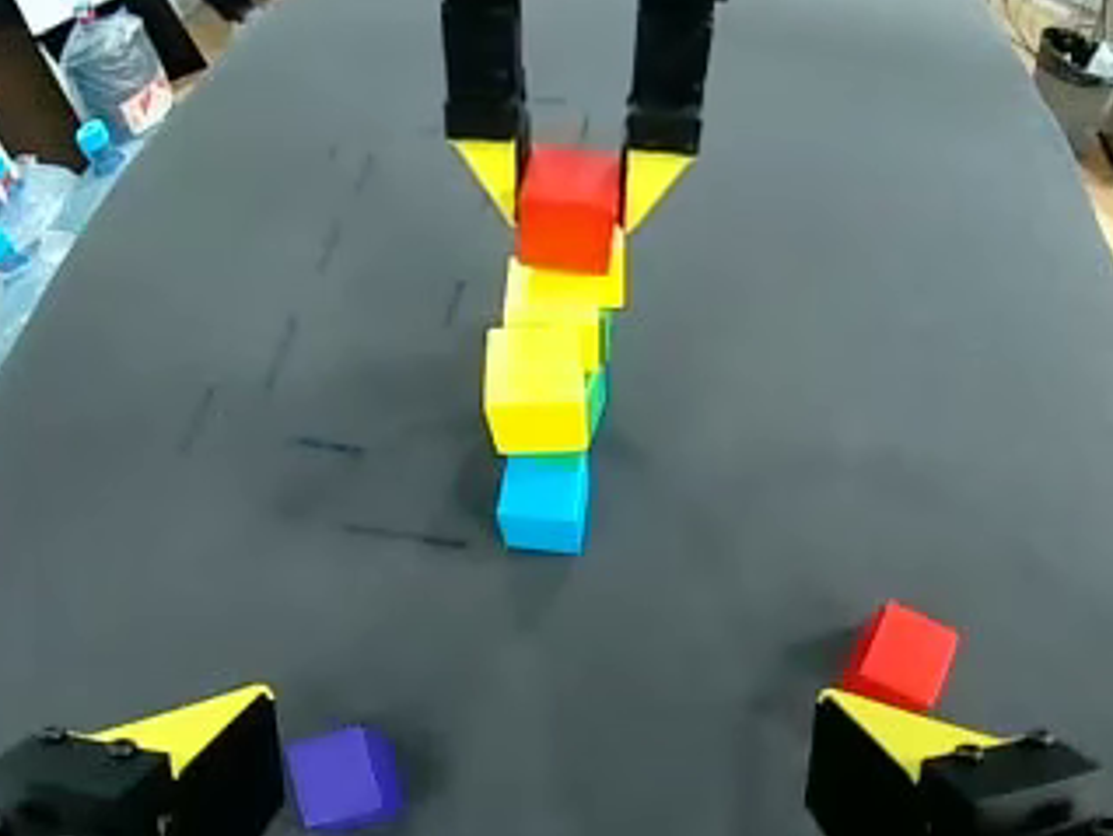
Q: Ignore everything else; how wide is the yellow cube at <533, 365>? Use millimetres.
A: Something like 30 mm.
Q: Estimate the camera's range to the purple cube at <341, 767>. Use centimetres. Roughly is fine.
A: Roughly 22 cm.
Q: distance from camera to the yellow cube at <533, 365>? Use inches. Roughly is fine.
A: 9 in or so.
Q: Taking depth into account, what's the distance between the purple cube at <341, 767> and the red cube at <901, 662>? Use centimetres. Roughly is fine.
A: Roughly 19 cm in a straight line.
